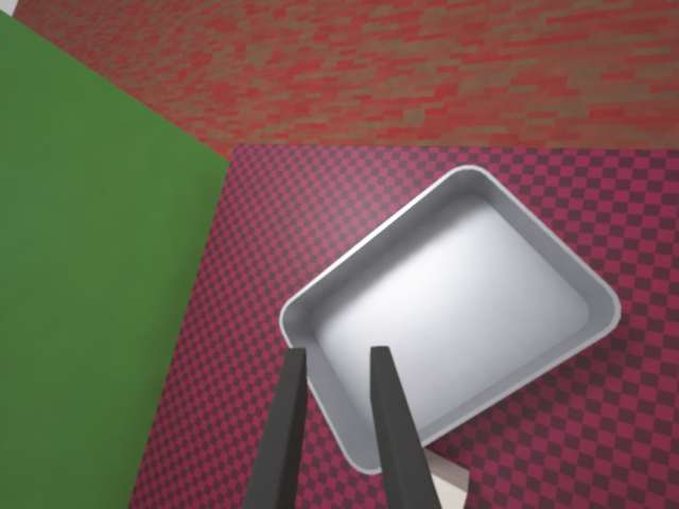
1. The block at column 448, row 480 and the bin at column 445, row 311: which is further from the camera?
bin
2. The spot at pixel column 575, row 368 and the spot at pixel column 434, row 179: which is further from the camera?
spot at pixel column 434, row 179
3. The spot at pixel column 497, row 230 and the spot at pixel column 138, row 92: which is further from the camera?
spot at pixel column 138, row 92
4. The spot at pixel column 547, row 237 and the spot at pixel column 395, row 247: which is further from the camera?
spot at pixel column 395, row 247
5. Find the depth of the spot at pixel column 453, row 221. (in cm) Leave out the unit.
39.9
